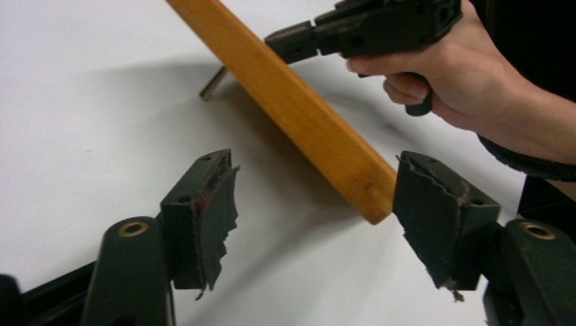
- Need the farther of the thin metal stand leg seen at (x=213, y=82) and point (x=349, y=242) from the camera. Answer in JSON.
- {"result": "thin metal stand leg seen at (x=213, y=82)"}
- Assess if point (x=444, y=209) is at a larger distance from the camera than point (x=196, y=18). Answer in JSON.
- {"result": false}
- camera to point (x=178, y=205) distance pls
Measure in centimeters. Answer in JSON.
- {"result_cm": 6.9}
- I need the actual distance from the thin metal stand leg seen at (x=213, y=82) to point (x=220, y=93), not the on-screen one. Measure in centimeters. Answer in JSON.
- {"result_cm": 1.0}
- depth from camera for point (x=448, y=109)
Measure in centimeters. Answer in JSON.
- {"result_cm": 21.9}
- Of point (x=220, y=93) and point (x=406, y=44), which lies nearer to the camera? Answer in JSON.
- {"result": "point (x=406, y=44)"}
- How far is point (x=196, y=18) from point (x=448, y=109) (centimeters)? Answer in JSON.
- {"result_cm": 18.5}
